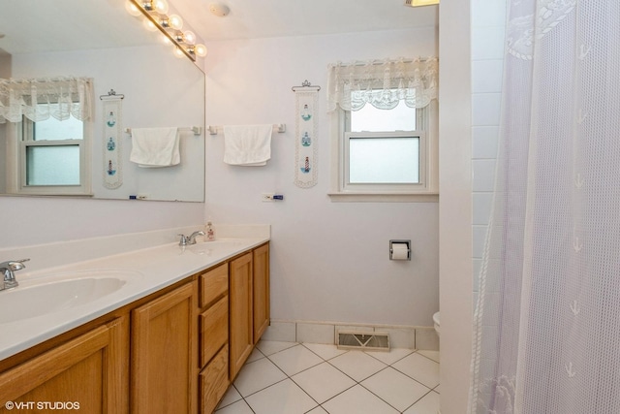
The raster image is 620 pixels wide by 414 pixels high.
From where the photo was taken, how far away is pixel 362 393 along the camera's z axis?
1.38 m

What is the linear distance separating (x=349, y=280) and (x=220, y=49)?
7.01 ft

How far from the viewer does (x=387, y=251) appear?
1.87 metres

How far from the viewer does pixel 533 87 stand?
0.59 meters

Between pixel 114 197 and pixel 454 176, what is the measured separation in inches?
64.2

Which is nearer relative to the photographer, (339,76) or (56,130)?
(56,130)

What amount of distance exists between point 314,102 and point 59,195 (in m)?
1.61

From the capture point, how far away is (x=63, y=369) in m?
0.52

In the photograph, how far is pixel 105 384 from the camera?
2.02 ft

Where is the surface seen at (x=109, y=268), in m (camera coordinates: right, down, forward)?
(-0.83, 0.25, 1.01)

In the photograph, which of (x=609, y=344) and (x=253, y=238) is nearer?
(x=609, y=344)

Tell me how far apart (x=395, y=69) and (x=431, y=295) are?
1700mm

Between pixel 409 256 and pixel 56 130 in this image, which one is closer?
pixel 56 130

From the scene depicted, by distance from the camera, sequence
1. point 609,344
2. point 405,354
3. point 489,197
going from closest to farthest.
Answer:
point 609,344 < point 489,197 < point 405,354

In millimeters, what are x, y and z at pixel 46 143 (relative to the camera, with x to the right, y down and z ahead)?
(-1034, -251, 959)

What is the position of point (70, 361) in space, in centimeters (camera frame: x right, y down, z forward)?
(-52, 34, 53)

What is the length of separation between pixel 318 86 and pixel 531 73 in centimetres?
148

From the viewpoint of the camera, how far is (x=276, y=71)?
196 cm

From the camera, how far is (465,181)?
90 cm

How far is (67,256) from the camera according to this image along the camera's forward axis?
1.02 m

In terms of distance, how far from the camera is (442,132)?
114cm

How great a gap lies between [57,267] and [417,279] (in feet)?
6.70

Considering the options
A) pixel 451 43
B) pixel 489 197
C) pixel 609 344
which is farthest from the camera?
pixel 451 43
